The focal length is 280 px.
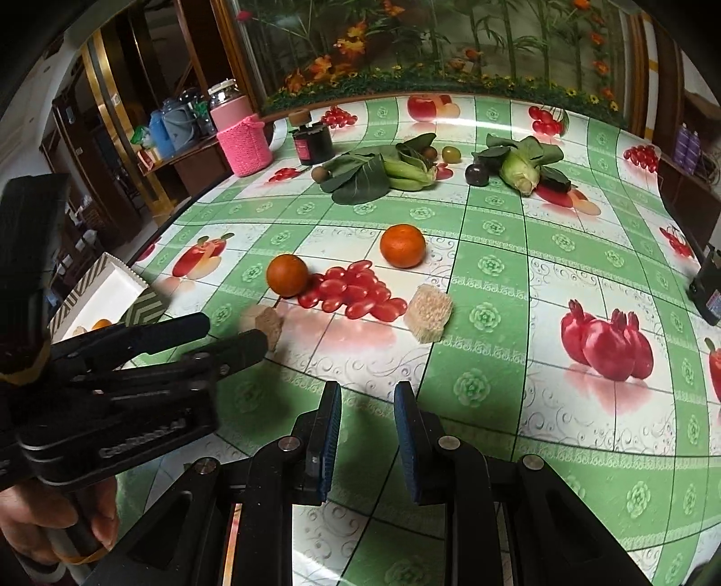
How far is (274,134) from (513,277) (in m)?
0.590

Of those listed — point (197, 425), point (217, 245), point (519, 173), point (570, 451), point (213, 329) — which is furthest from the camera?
point (217, 245)

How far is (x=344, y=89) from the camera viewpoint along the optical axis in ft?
2.946

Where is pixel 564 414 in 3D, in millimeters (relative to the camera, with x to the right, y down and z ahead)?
(111, 52, 117)

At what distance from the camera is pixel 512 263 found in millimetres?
187

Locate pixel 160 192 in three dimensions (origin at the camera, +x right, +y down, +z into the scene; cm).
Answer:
(-151.7, -96.4, 150.9)

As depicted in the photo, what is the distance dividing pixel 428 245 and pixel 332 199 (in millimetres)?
134

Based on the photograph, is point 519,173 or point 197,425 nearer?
point 197,425

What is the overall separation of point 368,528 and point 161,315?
0.863 feet

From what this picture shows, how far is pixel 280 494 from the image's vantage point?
58mm

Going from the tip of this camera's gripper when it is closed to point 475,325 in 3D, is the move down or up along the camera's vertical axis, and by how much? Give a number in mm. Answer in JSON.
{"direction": "up", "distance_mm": 33}

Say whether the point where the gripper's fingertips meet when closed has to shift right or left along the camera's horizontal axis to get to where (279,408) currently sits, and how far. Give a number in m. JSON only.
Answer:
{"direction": "left", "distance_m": 0.050}

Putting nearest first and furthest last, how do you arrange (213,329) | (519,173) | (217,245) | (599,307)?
(599,307) → (213,329) → (519,173) → (217,245)

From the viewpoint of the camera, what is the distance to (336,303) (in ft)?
0.630

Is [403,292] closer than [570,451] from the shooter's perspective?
No

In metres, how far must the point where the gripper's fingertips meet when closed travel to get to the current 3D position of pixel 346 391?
0.025

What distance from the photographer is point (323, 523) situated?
109 mm

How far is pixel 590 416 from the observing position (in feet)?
0.366

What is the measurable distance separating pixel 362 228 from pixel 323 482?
0.216 meters

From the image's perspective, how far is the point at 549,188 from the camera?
0.246 m

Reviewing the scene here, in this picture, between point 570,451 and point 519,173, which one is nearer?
point 570,451

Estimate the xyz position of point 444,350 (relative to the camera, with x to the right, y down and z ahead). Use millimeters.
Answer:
(48, 18, 156)

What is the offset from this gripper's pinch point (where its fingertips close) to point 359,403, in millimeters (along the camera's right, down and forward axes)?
(-3, 9, 17)

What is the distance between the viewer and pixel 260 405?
155 mm

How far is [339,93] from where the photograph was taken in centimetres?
91.4

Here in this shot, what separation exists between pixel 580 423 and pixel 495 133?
1.406 feet

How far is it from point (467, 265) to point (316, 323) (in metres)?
0.117
